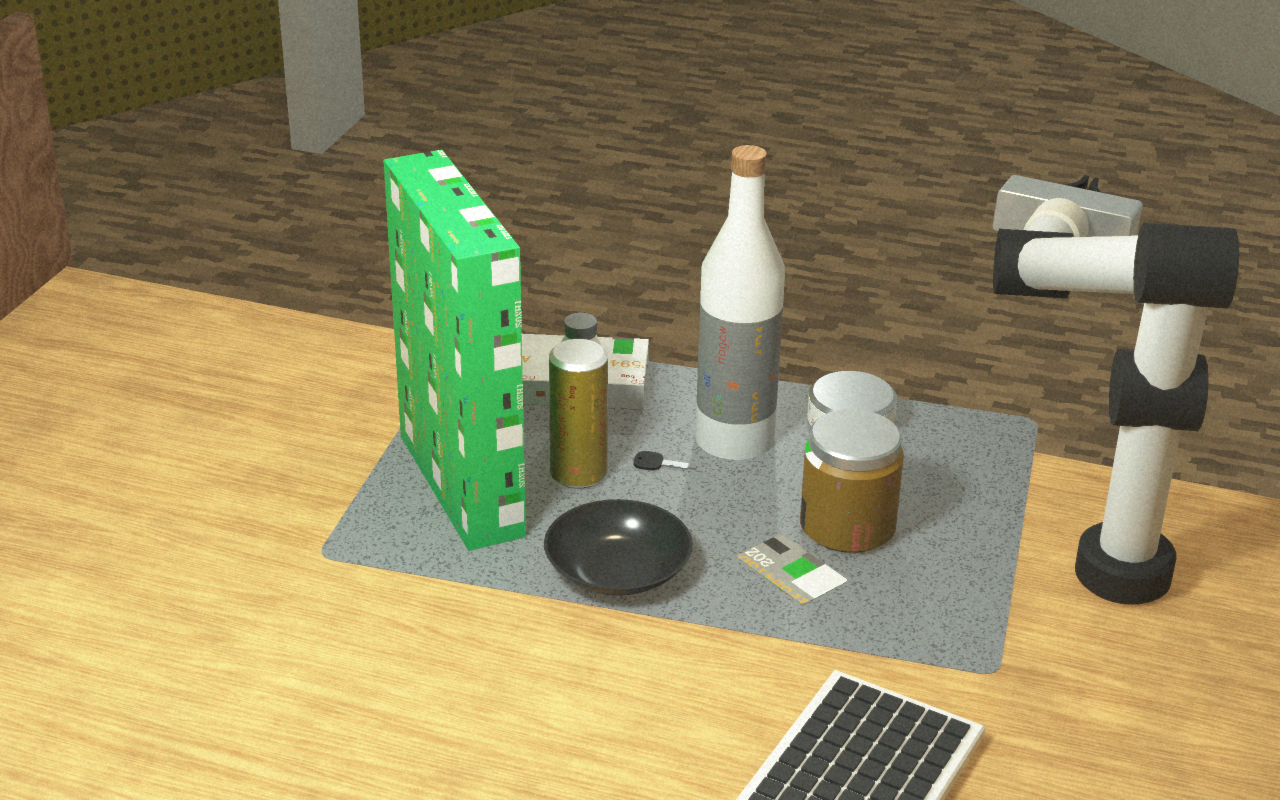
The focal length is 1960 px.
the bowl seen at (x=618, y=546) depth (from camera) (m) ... 1.7
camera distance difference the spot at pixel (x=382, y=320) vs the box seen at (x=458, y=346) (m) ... 2.3
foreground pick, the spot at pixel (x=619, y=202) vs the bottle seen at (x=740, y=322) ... bottle seen at (x=740, y=322)
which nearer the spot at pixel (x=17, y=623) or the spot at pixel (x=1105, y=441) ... spot at pixel (x=17, y=623)
